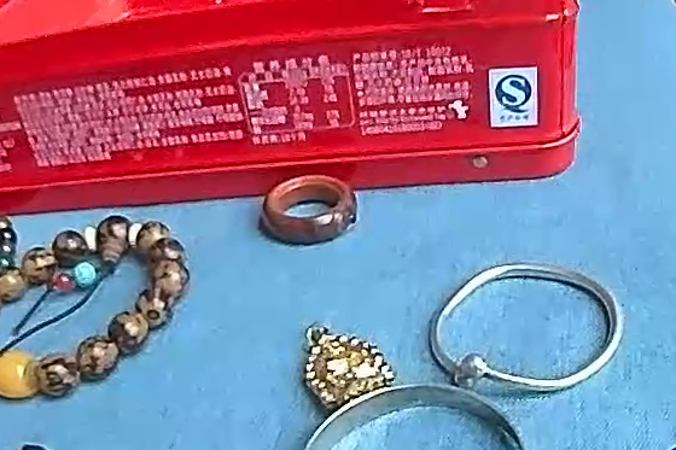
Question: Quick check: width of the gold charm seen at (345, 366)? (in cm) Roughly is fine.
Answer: about 2 cm

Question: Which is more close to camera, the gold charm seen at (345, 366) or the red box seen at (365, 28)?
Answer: the gold charm

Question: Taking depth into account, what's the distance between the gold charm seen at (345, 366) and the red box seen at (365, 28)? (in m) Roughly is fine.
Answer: about 0.10 m

